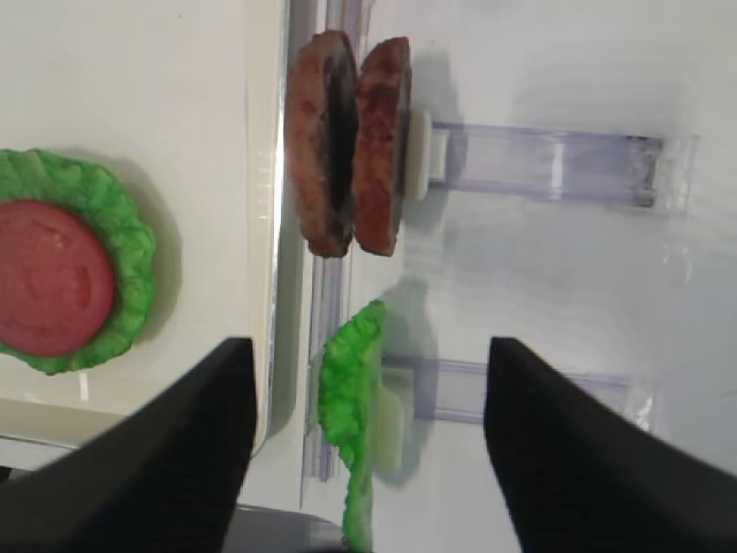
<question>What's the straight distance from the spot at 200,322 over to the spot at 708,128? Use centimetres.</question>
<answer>It comes to 27.9 centimetres.</answer>
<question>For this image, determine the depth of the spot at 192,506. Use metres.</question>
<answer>I'd estimate 0.082 metres.</answer>
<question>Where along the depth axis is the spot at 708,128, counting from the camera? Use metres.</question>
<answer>The depth is 0.270 metres.</answer>
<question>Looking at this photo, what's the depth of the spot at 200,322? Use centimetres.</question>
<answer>Looks like 31.7 centimetres.</answer>
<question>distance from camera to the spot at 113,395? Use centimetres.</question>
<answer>Maybe 33.3 centimetres.</answer>
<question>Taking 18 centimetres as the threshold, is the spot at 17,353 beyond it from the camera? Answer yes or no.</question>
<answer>Yes.</answer>
